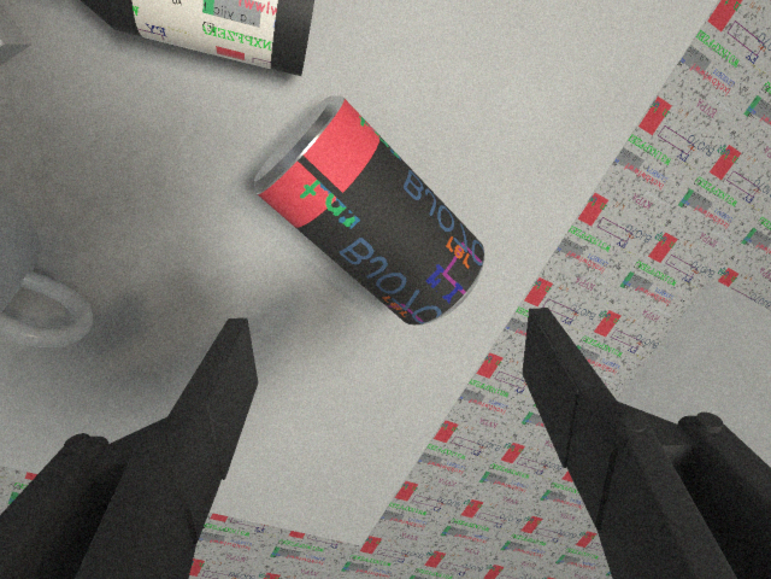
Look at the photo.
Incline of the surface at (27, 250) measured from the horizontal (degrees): 83
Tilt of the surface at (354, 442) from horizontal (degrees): 0
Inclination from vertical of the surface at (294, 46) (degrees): 57
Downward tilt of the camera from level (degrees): 63
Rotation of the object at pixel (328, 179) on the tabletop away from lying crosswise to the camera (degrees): 46
